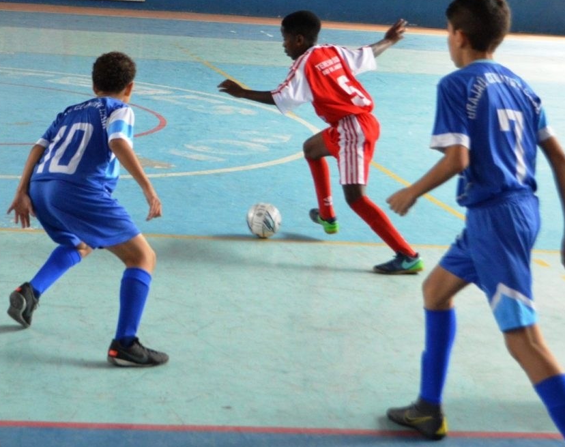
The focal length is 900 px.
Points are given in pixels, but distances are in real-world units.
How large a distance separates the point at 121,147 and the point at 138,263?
531 mm

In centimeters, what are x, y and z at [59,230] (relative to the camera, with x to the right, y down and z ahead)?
(-106, 3, 428)

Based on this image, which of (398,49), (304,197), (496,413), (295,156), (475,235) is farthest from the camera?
(398,49)

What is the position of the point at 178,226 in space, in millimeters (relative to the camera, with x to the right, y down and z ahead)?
(-715, 24, 6198)

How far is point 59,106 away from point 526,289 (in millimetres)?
7785

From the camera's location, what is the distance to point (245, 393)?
3.77m

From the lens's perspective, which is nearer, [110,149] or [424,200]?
[110,149]

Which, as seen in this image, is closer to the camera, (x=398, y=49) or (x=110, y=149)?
(x=110, y=149)

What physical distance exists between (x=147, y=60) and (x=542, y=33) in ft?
50.2

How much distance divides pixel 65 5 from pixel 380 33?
7.78 m

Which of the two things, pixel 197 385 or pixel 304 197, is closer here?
pixel 197 385

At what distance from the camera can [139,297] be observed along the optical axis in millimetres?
3948

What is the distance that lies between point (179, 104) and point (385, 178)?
12.0ft

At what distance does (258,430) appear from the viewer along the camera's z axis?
11.4 feet

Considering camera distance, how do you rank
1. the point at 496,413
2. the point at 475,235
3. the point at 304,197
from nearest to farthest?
the point at 475,235, the point at 496,413, the point at 304,197

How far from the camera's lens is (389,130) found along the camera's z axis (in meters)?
10.2

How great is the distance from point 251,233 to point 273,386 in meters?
2.40

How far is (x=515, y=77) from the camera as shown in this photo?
3.24m

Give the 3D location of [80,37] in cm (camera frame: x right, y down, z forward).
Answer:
(-363, -333, 1627)

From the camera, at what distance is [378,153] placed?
9022 mm

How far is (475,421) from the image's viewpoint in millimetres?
3678

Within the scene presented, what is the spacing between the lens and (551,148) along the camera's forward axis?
3.28m

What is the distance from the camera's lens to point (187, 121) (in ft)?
32.0
